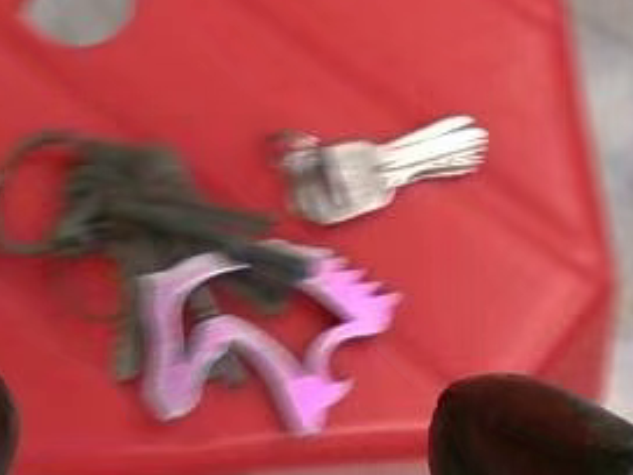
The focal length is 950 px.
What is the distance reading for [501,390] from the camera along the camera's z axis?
0.313 feet

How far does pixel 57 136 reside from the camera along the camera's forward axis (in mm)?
239

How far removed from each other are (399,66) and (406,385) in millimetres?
88

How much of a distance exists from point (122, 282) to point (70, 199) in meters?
0.027

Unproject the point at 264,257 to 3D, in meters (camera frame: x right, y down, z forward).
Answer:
(-0.013, 0.005, 0.218)

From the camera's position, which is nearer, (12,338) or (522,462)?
(522,462)

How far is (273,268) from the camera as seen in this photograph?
21.8 cm

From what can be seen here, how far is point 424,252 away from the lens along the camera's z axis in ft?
0.778

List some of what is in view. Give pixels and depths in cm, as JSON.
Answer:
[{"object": "red stool", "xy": [122, 73], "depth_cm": 25.2}, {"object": "keys", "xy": [147, 245], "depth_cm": 22.1}]

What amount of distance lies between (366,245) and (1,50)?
0.113 metres

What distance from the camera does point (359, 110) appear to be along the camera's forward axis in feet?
0.828

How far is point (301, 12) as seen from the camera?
263 millimetres

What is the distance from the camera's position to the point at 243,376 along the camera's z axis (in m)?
0.214

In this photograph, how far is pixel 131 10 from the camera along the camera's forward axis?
0.259 metres

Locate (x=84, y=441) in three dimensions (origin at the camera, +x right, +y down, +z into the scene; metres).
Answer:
(-0.055, 0.048, 0.211)

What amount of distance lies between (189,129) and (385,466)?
3.95 inches

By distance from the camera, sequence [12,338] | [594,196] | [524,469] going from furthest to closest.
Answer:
1. [594,196]
2. [12,338]
3. [524,469]
